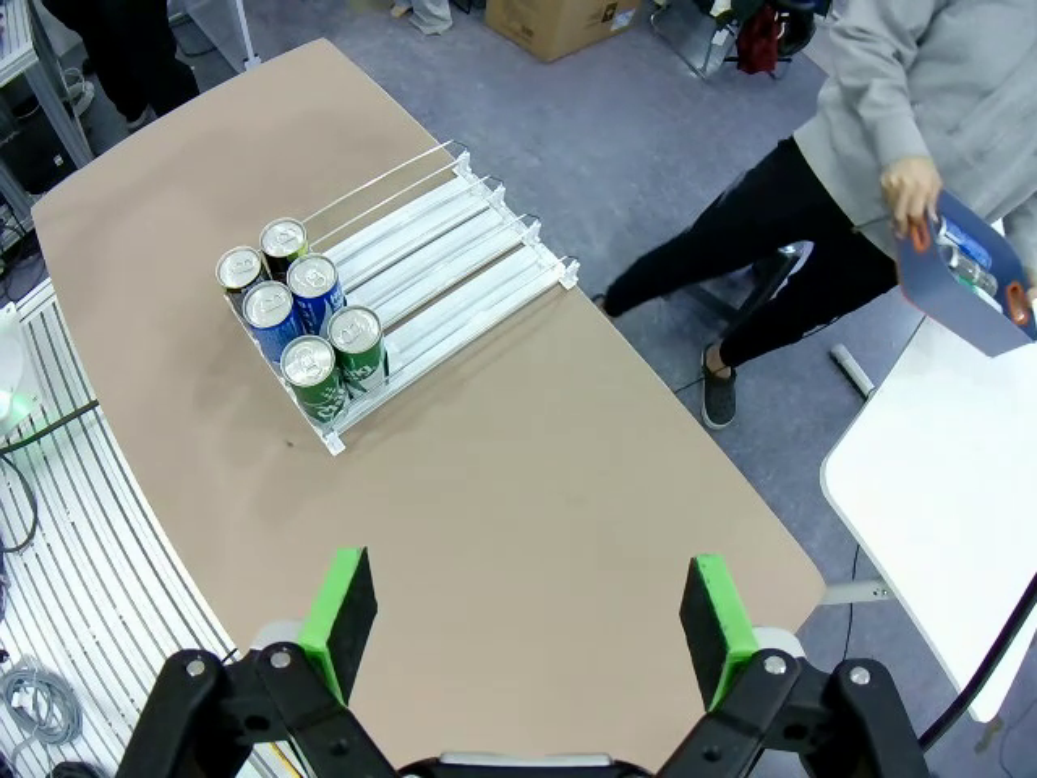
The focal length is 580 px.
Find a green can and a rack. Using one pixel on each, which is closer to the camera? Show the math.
Green can: pixel (354, 328), depth ≈ 53.7 cm
Rack: pixel (438, 258), depth ≈ 72.8 cm
Depths: 53.7 < 72.8
Closer to the camera: green can
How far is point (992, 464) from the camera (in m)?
0.783
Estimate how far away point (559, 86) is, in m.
2.069
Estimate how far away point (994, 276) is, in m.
0.734
